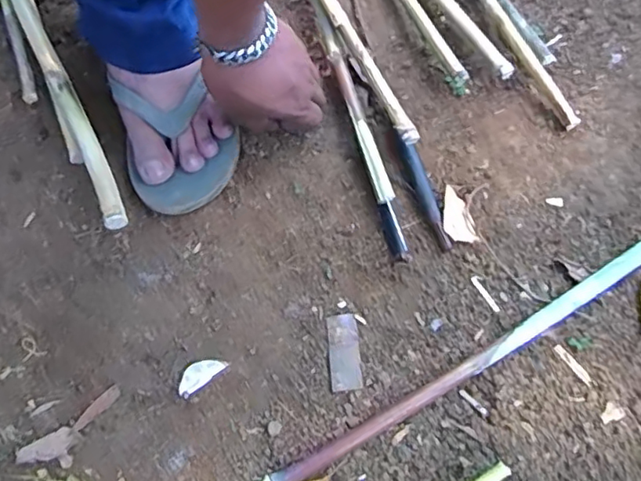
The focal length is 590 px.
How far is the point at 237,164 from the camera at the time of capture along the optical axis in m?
0.565

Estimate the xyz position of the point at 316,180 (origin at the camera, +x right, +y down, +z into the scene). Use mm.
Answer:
(-3, -57, 560)

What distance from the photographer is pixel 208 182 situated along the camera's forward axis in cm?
54.5

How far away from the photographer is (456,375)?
499 mm

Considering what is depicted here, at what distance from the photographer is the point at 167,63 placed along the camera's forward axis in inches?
20.76

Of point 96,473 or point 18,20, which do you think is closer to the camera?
point 96,473

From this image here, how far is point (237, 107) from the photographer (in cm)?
49.0

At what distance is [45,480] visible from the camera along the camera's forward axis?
485 mm

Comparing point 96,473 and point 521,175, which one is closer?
point 96,473

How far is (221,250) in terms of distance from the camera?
541 mm

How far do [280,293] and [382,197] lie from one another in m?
0.126

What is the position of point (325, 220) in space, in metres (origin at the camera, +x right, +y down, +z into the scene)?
(0.005, -0.019, 0.551)

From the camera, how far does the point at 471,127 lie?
23.15 inches

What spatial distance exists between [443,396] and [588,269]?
180 mm

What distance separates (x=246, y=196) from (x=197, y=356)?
15.3cm

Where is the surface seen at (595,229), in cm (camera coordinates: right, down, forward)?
(25.7, -1.1, 55.1)

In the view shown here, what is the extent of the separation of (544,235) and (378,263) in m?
0.157

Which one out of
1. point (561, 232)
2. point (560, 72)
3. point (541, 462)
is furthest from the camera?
point (560, 72)

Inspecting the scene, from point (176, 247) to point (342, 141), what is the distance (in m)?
0.189

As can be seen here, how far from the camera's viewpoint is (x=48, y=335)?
52.2cm

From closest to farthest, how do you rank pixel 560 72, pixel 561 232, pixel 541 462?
pixel 541 462 < pixel 561 232 < pixel 560 72

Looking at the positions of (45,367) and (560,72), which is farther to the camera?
(560,72)

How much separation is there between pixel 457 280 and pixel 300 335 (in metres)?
0.152
